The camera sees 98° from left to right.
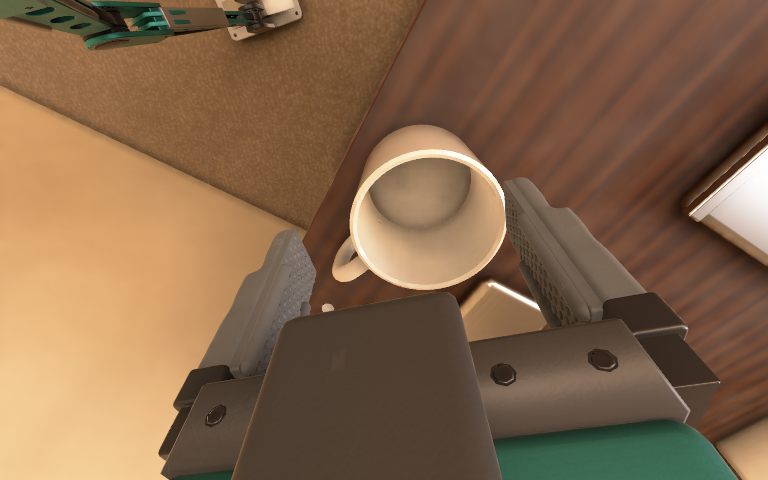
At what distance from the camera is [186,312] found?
0.745m

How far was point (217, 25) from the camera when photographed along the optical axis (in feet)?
2.346

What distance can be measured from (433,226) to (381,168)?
0.351ft

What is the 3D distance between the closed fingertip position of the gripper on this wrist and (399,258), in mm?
72

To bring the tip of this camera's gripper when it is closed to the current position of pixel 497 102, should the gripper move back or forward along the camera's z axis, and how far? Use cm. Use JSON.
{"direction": "forward", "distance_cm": 6.8}

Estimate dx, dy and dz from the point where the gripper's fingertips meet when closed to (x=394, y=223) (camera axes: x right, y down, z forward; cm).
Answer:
(0.0, -0.9, 10.8)

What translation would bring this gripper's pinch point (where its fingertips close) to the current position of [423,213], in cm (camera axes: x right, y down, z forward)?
(2.3, -1.6, 10.3)

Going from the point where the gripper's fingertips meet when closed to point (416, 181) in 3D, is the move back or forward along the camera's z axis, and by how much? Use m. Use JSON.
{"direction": "forward", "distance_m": 0.091}

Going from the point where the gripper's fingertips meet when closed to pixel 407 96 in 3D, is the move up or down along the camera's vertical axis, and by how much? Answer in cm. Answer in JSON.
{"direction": "up", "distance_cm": 9.2}

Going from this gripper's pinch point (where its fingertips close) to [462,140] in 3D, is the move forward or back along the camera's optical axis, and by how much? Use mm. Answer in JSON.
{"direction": "forward", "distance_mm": 81}

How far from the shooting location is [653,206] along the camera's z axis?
261 mm

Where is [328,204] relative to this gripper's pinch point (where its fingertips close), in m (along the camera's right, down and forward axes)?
(-0.052, -0.024, 0.108)

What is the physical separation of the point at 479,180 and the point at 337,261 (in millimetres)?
111

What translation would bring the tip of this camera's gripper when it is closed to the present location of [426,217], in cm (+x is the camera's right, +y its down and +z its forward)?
(2.5, -1.3, 10.5)

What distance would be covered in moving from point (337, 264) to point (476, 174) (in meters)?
0.112

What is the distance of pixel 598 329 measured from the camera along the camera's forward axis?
6.6cm

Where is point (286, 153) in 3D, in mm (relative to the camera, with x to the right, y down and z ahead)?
(-319, -283, 1101)

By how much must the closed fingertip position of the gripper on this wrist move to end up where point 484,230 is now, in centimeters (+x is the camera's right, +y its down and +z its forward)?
(5.5, -0.1, 5.2)

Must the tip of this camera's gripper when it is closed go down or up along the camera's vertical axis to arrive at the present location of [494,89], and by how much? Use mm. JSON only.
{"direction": "up", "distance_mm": 95}

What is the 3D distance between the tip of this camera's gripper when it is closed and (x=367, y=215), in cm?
7.6
